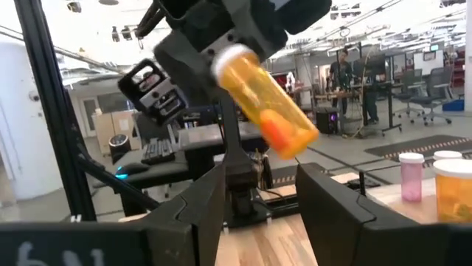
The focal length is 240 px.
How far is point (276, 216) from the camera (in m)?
0.603
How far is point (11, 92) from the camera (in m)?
3.314
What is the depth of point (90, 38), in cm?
421.9
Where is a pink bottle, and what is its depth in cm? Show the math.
Location: (411, 159)
Endpoints: (411, 153), (411, 201)
Size in the image = 201 - 153 = 48 px
True size ≈ 6.4 cm
Depth = focal length * true size / size in the image = 240 * 6.4 / 48 = 32.0 cm
